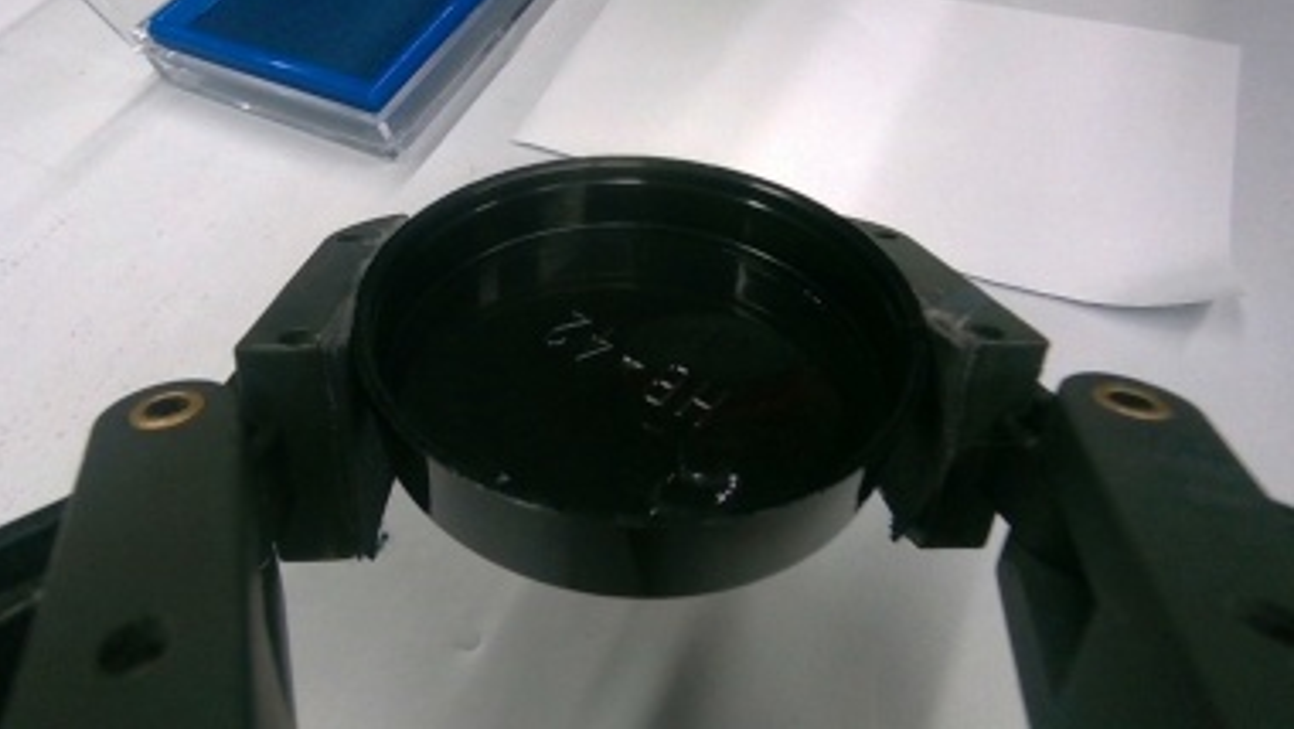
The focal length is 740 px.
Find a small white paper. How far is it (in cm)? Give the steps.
Pixel: (924, 117)
Edges: (558, 77), (1234, 184)
Apparent size = sqrt((1234 - 558)^2 + (184 - 77)^2) = 684 px
Actual size ≈ 15.1 cm
Distance from the camera = focal length * actual size / apparent size = 740 * 15.1 / 684 = 16.3 cm
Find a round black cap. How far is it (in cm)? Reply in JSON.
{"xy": [645, 424], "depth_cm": 7.7}
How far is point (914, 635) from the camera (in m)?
0.12
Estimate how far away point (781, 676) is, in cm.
11.4
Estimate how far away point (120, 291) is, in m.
0.17
